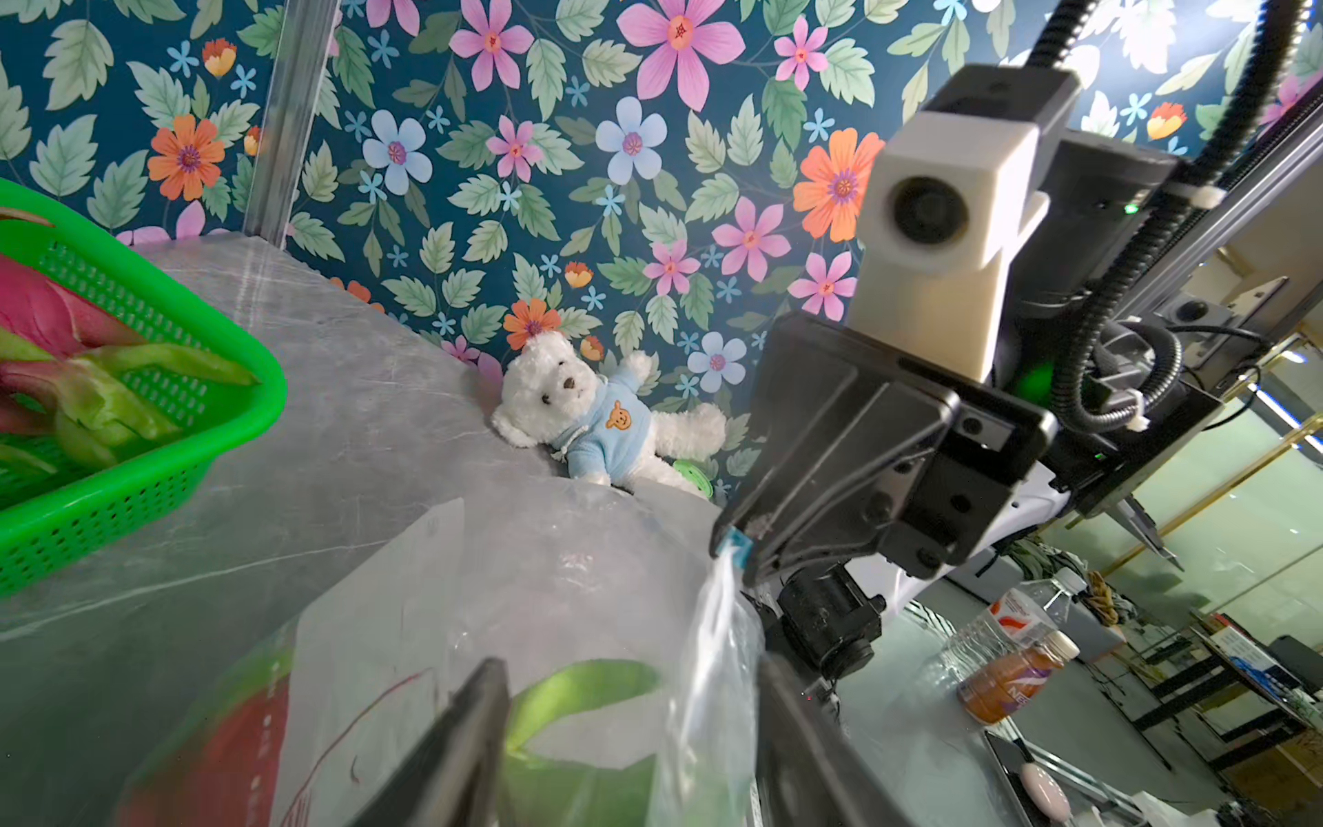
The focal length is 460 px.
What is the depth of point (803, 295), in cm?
65.4
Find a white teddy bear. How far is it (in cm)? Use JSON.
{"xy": [572, 409], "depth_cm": 55.6}
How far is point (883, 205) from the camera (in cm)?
12.6
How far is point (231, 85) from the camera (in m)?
0.50
